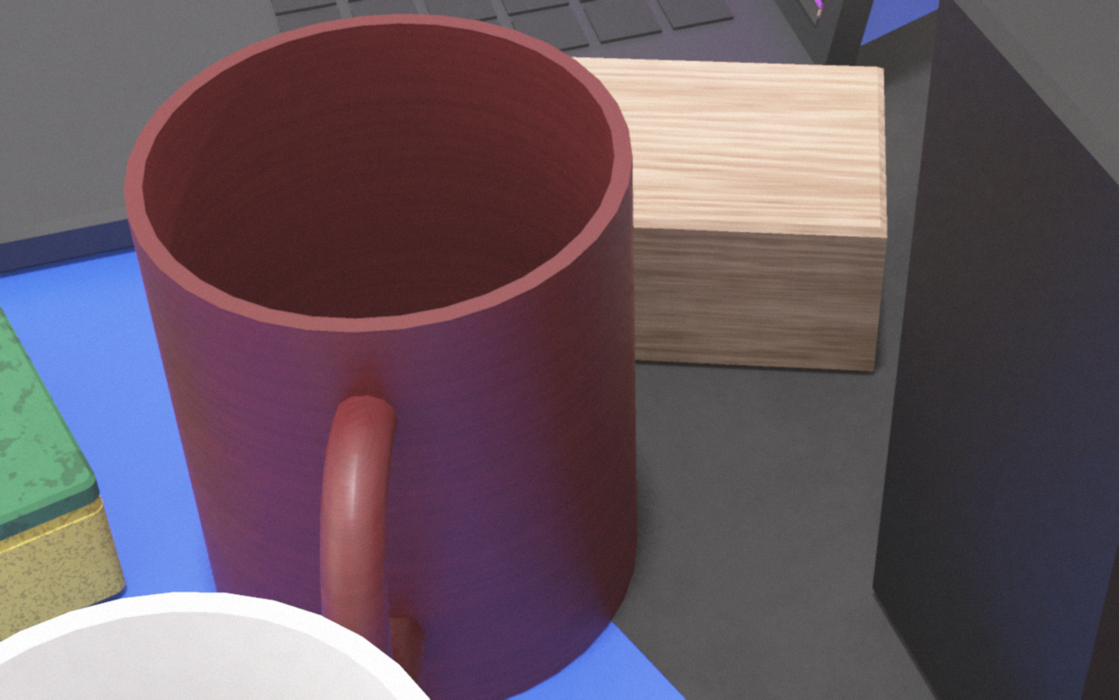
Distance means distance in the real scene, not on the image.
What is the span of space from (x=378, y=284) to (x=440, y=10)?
0.432 ft

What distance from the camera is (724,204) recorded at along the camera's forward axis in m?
0.410

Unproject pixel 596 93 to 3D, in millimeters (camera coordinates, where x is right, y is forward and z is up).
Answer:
(6, 344, 44)

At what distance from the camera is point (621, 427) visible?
35.5cm

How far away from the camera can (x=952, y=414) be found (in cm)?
32.7

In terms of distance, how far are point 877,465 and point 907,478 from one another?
0.058 m

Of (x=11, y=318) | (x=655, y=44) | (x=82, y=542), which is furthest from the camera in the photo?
(x=655, y=44)

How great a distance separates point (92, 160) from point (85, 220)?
0.069ft

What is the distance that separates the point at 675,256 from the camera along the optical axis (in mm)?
412

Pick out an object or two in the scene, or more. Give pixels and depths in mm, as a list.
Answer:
- block (754, 210): 408 mm

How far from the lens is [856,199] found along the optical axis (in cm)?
41.0

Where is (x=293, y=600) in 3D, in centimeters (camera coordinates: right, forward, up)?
(-4.7, 35.4, -4.4)

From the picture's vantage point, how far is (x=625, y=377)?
13.82 inches

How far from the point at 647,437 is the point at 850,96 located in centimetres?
8.7

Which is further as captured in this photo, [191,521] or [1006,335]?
[191,521]

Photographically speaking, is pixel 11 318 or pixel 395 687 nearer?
pixel 395 687

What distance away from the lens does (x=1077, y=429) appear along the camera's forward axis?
0.937 feet

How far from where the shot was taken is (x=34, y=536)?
37.1cm
